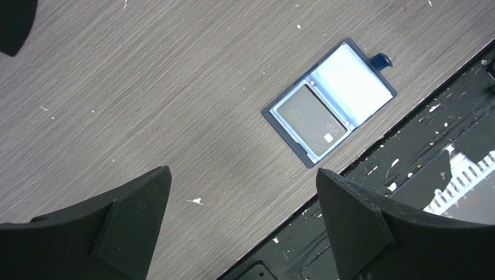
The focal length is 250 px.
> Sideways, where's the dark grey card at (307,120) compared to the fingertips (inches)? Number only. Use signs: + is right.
3.3
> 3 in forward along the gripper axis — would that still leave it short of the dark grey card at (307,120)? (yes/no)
Yes
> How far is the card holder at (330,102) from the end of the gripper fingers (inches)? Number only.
9.0
